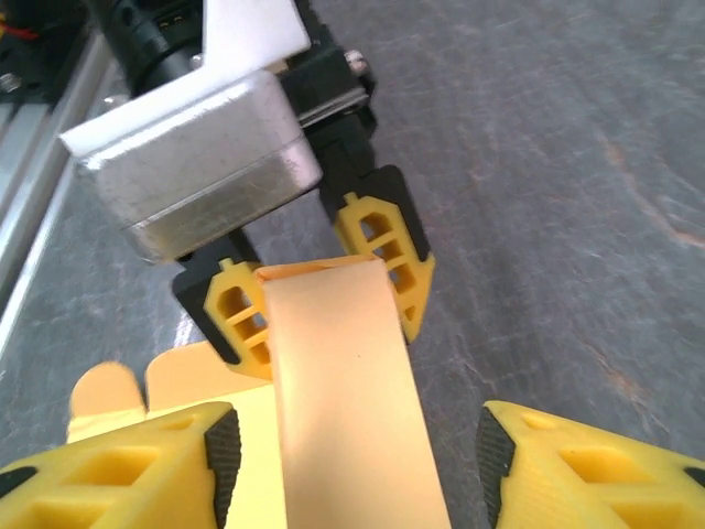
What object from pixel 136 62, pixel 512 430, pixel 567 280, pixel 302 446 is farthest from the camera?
pixel 567 280

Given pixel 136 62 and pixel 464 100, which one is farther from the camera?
pixel 464 100

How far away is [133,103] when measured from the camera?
7.7cm

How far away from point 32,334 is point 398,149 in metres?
0.267

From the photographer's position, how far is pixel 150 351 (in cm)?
25.4

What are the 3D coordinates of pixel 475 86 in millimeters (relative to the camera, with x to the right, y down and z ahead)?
(94, -139, 341)

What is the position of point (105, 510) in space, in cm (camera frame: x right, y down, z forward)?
(-3.3, 3.2, 5.5)

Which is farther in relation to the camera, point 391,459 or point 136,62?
point 136,62

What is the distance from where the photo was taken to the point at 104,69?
36.2 cm

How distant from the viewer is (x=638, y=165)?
30.2 cm

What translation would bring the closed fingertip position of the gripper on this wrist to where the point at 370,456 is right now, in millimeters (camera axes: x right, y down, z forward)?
(3, 18, 23)

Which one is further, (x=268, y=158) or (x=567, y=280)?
(x=567, y=280)

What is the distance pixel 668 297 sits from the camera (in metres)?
0.259

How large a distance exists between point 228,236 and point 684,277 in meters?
0.275

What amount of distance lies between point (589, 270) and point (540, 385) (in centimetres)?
8.2

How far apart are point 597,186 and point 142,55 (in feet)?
0.930

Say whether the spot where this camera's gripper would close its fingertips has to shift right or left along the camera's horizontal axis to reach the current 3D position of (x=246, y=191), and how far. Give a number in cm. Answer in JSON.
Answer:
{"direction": "left", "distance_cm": 2.3}

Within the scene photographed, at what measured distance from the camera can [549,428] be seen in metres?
0.077

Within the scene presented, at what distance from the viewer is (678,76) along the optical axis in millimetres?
338

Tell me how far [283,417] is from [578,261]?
22.7 centimetres

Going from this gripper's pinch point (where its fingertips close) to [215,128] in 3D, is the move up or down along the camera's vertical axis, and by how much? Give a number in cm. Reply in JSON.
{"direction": "up", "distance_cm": 6.0}

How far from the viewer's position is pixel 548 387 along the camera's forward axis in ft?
0.784

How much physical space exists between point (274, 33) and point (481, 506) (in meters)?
0.228

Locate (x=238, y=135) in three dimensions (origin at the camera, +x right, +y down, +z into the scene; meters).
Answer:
(-0.022, -0.024, 0.081)

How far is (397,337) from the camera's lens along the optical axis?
0.129m

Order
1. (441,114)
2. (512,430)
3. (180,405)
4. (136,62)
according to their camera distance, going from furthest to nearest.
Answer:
(441,114) → (180,405) → (136,62) → (512,430)

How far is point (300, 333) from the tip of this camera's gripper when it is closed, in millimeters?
39
